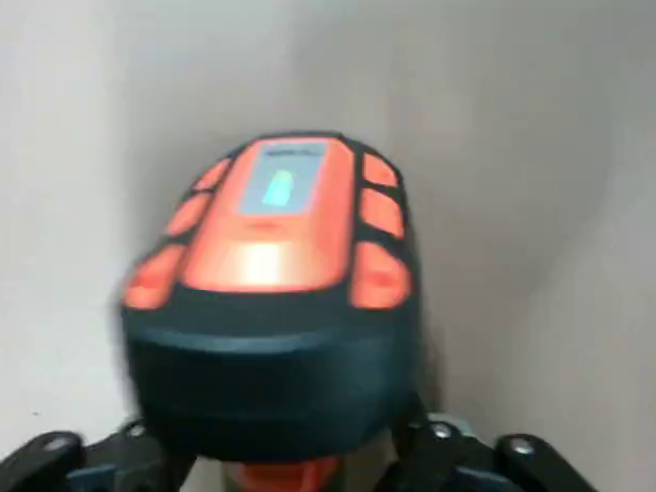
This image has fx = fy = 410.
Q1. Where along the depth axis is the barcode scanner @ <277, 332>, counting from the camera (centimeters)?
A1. 7.5

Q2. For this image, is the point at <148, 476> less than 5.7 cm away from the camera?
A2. no

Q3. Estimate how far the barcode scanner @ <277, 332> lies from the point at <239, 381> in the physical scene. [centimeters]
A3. 1.1

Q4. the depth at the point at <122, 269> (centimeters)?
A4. 17.1

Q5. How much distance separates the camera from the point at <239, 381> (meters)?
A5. 0.075

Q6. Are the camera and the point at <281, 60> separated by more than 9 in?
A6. no

